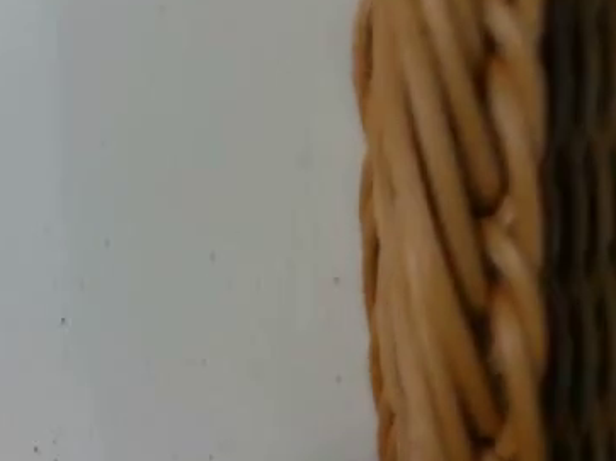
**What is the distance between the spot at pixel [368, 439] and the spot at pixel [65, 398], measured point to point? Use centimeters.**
5.4 cm

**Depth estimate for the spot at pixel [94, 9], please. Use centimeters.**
16.7 cm

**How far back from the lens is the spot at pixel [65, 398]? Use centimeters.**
16.5 cm

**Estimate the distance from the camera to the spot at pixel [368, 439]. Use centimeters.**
18.5 cm

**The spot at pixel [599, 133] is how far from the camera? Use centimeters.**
18.6 cm

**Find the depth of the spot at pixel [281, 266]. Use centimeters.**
17.9 cm

